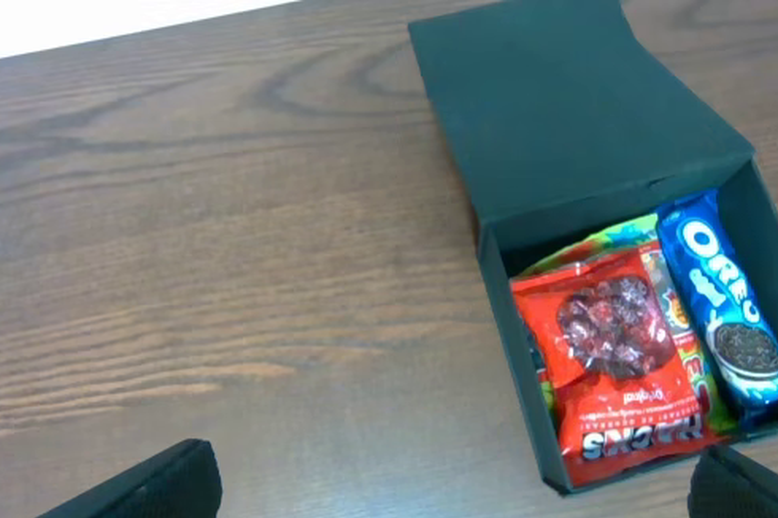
Along the tool's pointing axis, how far past the tip is the box near x=585, y=137?
A: 20.1cm B: 33.0cm
B
Sideways distance, fingertips to the box near x=585, y=137?
A: left by 10.3cm B: right by 10.3cm
B
